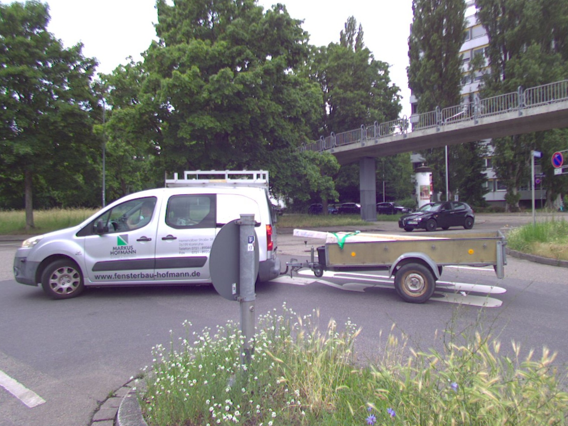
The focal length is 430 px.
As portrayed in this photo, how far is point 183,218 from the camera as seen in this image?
6.76 m

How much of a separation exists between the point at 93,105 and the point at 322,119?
21607mm

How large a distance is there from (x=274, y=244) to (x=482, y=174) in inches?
2006

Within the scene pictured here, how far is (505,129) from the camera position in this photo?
21.6m

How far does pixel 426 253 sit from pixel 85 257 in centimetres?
517

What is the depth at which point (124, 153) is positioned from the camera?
4952 centimetres

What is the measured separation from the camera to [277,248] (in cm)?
670

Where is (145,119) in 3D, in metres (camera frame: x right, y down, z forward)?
(-6.24, -4.11, 19.32)

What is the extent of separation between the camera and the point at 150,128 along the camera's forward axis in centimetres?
2288

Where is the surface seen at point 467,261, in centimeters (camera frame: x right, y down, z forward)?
(253, 65, 584)

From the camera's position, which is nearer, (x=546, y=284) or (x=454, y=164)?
(x=546, y=284)

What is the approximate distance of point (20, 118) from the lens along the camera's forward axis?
21187mm

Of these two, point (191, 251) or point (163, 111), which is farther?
point (163, 111)

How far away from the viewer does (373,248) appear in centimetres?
641

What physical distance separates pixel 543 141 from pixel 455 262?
40244mm

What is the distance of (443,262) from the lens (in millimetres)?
5852

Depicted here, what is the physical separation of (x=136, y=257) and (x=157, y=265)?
0.35 m

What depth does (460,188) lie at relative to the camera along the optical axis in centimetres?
5243

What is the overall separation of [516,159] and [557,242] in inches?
1288

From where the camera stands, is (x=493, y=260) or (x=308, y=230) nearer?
(x=493, y=260)

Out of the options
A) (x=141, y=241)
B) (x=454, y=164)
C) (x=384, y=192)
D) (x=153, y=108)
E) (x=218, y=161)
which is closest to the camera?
(x=141, y=241)

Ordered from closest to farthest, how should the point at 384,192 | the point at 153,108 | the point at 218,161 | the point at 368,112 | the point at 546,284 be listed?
the point at 546,284
the point at 153,108
the point at 218,161
the point at 368,112
the point at 384,192

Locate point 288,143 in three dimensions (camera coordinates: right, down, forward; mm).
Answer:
(266, -4083, 25719)
